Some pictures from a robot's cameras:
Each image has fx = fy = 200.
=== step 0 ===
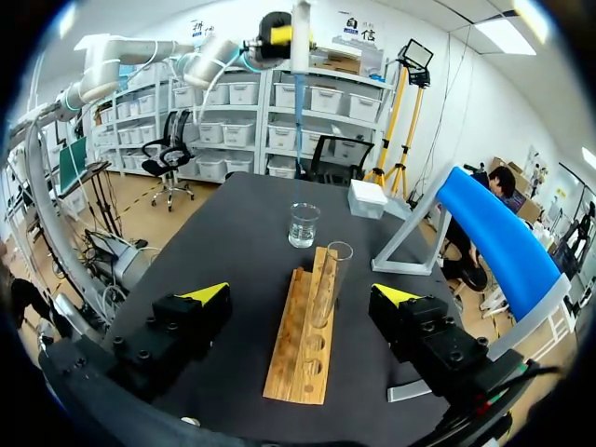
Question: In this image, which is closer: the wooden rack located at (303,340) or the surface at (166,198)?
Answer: wooden rack located at (303,340)

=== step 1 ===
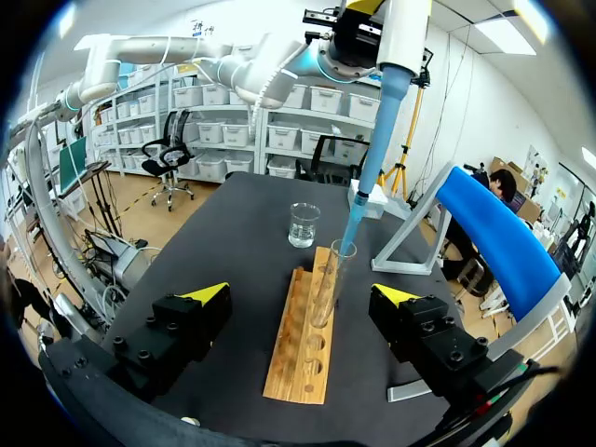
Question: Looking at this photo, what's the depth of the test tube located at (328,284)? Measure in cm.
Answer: 16.3

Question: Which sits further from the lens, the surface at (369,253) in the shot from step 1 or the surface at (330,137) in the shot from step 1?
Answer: surface at (330,137) in the shot from step 1

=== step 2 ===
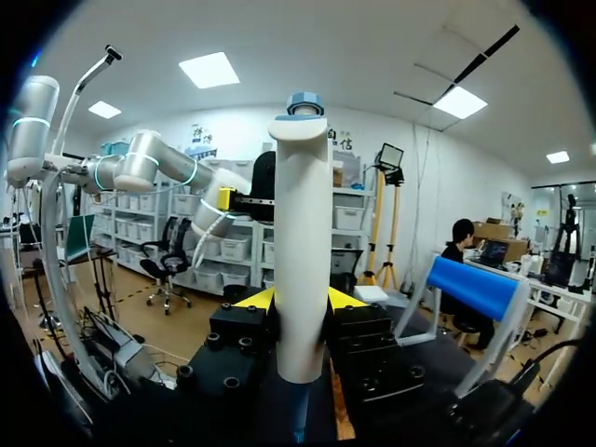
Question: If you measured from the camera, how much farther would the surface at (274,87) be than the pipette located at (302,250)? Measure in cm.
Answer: 199.1

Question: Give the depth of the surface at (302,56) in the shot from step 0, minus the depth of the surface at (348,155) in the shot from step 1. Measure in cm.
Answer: -122.8

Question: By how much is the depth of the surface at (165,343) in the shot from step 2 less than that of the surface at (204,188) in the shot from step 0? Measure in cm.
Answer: 108.1

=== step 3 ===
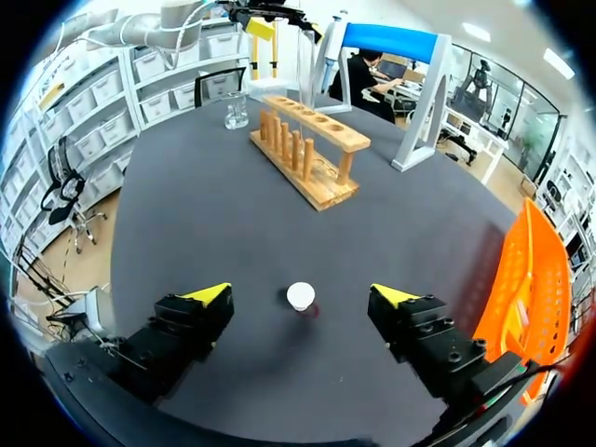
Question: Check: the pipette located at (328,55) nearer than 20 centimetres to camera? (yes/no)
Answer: no

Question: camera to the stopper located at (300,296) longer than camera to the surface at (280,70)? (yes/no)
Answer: no

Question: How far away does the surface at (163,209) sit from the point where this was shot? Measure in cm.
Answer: 24.2

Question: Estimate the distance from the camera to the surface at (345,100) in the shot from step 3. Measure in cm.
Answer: 49.7

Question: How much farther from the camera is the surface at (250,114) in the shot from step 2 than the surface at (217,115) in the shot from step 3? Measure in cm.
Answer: 198.6

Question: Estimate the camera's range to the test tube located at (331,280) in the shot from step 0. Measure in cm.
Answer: 15.8

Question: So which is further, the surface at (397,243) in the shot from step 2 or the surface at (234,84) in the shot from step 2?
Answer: surface at (397,243) in the shot from step 2

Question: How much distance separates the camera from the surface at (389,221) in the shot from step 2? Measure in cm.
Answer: 240.8

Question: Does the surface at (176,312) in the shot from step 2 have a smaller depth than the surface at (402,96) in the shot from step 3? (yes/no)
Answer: yes

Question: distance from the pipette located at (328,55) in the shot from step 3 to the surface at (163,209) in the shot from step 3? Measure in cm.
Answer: 43.4

